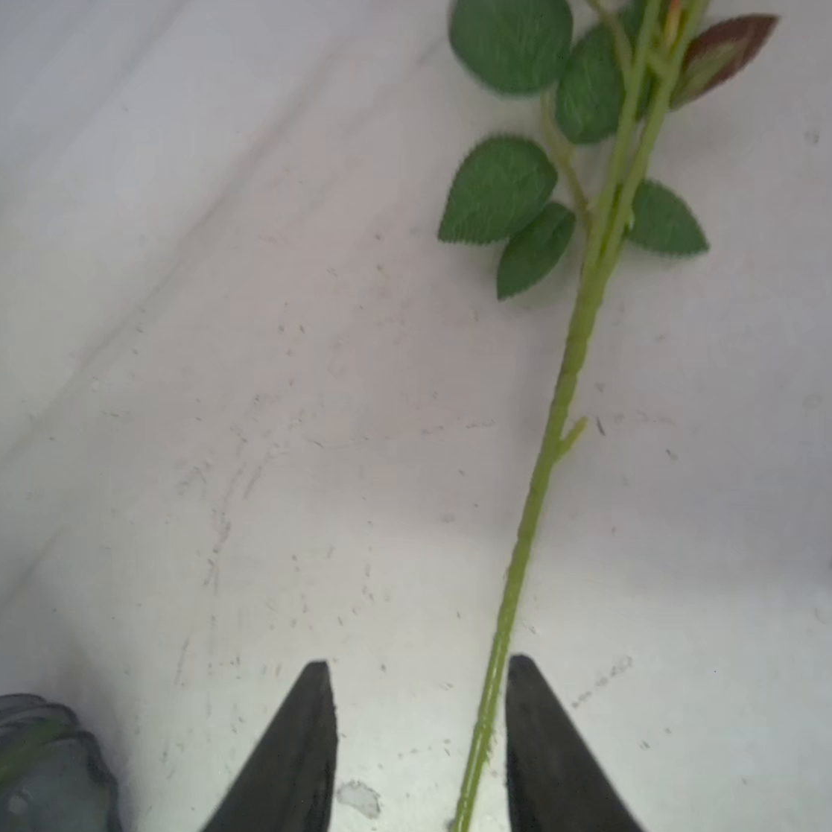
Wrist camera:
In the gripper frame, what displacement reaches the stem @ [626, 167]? right by 65 millimetres; up by 80 millimetres; forward by 108 millimetres
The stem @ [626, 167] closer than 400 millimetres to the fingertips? yes
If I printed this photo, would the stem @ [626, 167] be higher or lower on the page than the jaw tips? higher
